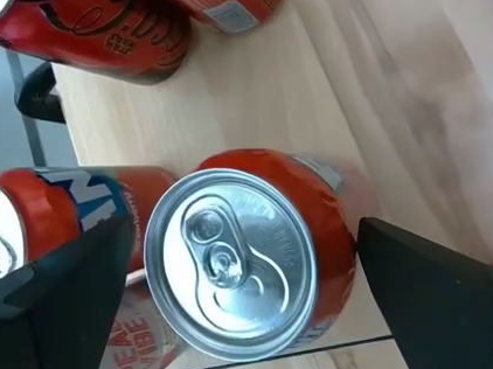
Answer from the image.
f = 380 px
From the wrist camera's point of view, how high or low is the shelf board near (395, 104) relative to the gripper's aim in mm? -> 11 up
Could you tell me how far to the left or right the shelf board near (395, 104) is from the fingers in mm? -> 104 right
distance from camera to the shelf board near (395, 104) in mm? Digits only. -> 235
